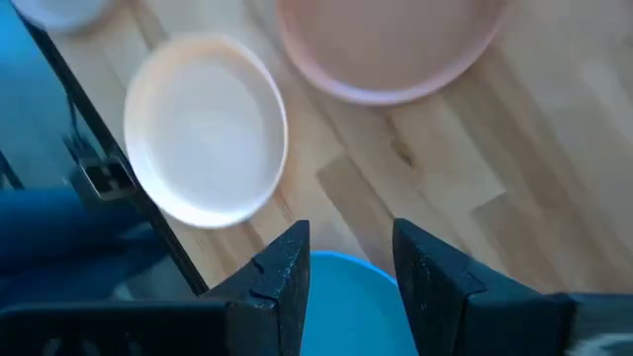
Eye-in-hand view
In the gripper's forward direction, the gap from the tips to the pale blue plate seen at [357, 324] measures 15.2 centimeters.
The lateral shift required before the jaws line up with the pale blue plate seen at [357, 324] is 2.5 centimeters right.
For the jaws to point directly at the pale blue plate seen at [357, 324], the camera frame direction is down.
